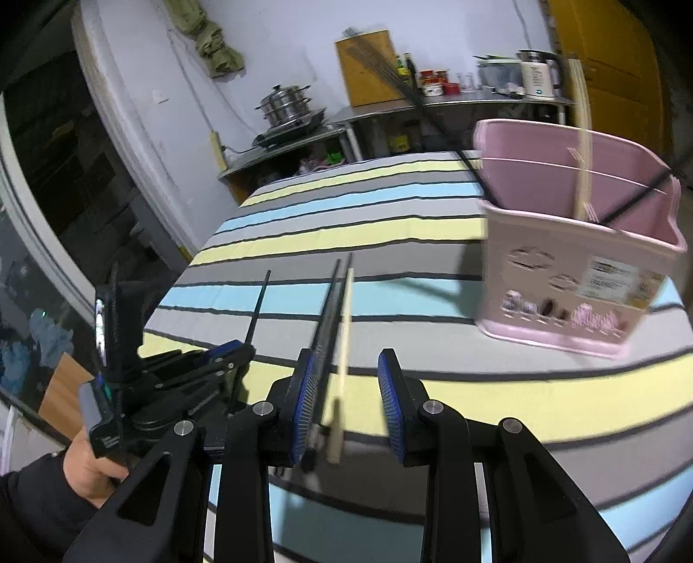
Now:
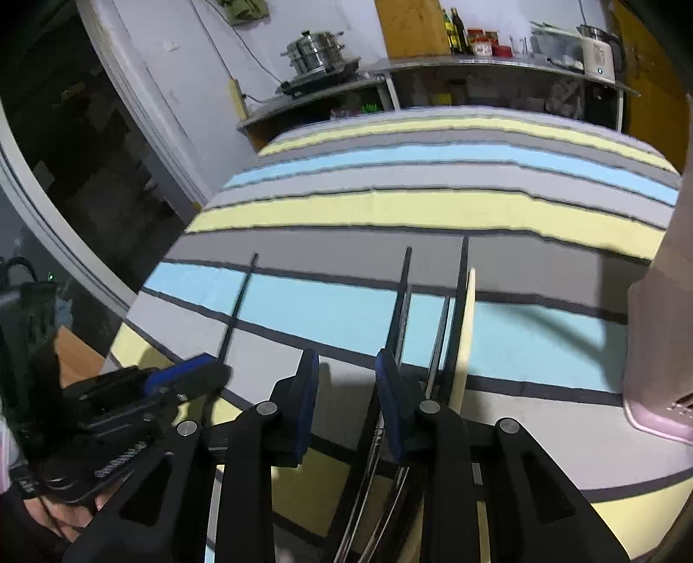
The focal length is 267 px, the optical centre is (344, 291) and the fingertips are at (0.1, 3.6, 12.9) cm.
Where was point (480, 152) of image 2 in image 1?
[395, 193]
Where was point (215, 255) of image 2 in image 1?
[217, 278]
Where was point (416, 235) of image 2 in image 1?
[343, 252]
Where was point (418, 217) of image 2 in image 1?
[346, 241]
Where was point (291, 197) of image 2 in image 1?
[268, 237]
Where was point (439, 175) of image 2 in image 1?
[365, 213]
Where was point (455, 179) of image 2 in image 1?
[373, 215]
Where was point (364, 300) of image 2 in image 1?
[312, 290]
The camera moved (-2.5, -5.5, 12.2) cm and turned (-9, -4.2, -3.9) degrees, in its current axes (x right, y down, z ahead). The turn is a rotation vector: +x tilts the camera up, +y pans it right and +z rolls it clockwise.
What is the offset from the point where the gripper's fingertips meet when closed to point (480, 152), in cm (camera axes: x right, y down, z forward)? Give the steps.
Same point in image 1: (395, 193)
Lens distortion: too large to triangulate
Depth ~ 22.7 cm
Right of the camera ~ 14.4 cm
Down from the camera ~ -14.7 cm
From the fingertips = (right, down, depth) - fingertips = (14.4, -14.7, 22.7) - (0.1, 3.6, 12.9) = (14.3, -18.3, 9.8) cm
Between the fingers? no
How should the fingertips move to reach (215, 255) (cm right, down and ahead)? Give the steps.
Same point in image 1: (217, 278)
Lens distortion: small
With the camera's turn undone = (217, 278) rotated by (9, 4.2, 3.9) degrees = (240, 228)
Parallax in y = 228 - 255 = -27 px
Pixels from centre = 228 - 291 = -63 px
Depth = (focal length * move down - pixels from centre * move ahead) / parallax = (267 * (-5.5) - (-63) * 12.2) / (-27) = (-1468.5 - (-768.6)) / (-27) = -699.9 / (-27) = 25.9 cm
Right of the camera ~ -13.8 cm
Down from the camera ~ -3.8 cm
From the fingertips = (right, down, depth) - fingertips = (-13.8, -3.8, 25.9) - (0.1, 3.6, 12.9) = (-13.9, -7.4, 13.0) cm
Between the fingers? no
